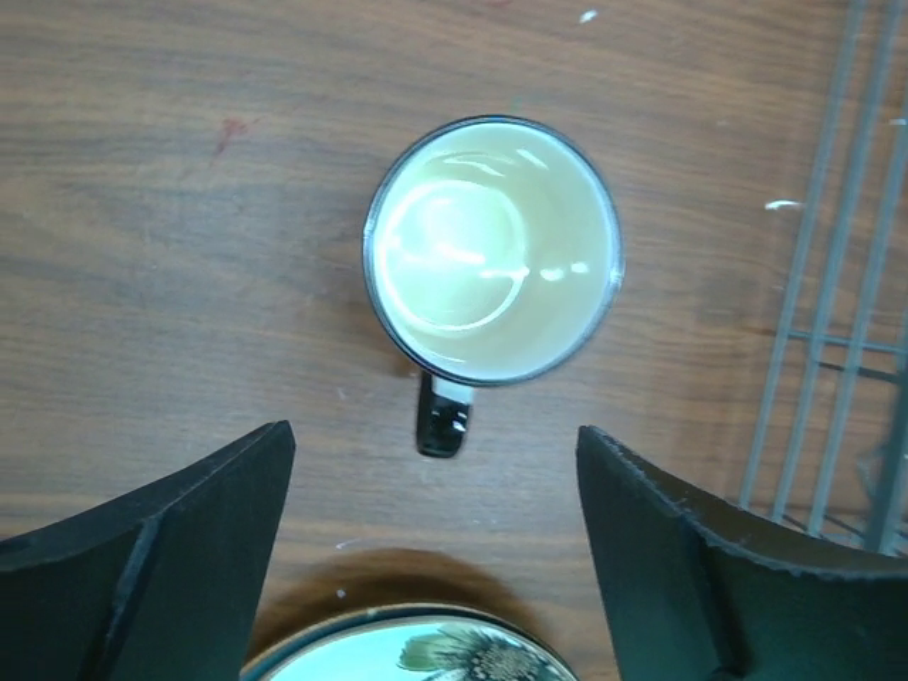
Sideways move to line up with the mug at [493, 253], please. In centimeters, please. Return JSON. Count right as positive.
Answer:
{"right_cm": 2.3}
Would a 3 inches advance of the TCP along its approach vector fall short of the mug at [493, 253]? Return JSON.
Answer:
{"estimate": true}
